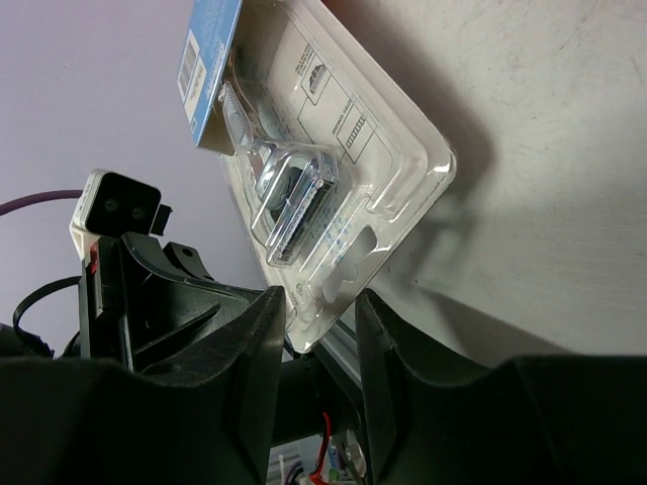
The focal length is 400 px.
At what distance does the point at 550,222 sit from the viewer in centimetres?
9.0

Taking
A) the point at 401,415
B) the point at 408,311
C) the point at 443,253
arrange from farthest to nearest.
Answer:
the point at 408,311
the point at 443,253
the point at 401,415

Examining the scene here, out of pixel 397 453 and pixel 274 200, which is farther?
pixel 274 200

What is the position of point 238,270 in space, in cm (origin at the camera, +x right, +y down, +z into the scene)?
(-12.8, 4.5, 61.3)

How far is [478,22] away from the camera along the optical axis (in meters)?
0.100

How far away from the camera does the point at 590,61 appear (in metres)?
0.074

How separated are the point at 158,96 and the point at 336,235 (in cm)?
51.9

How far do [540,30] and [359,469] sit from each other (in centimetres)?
26.5

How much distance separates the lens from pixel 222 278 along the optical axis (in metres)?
0.608

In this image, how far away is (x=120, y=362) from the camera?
0.670 feet

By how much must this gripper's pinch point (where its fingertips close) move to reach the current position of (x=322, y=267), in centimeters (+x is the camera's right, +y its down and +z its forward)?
(0.3, -0.9, 0.0)

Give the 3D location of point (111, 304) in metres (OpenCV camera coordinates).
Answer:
(-0.112, 0.034, 0.211)

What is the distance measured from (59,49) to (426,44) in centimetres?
57.8

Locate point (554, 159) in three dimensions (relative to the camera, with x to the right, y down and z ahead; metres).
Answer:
(0.051, -0.018, 0.086)

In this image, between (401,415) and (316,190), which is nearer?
(401,415)

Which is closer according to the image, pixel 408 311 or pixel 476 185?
pixel 476 185

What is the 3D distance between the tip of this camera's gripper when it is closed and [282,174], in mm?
45

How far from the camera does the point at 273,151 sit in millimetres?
155

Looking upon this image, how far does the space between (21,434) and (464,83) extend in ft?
0.383

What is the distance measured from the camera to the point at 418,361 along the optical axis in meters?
0.078

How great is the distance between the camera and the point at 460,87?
111mm

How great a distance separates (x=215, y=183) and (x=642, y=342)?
57.1 centimetres

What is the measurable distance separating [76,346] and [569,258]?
250 mm

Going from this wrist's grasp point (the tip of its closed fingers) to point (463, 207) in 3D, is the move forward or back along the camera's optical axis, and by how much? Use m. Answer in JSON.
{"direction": "back", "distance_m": 0.029}

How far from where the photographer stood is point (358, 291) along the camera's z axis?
0.136m

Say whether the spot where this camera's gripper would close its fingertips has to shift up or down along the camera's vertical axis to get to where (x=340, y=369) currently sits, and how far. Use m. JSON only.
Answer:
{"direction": "down", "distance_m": 0.076}

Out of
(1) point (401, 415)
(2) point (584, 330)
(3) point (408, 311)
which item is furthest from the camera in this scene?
(3) point (408, 311)
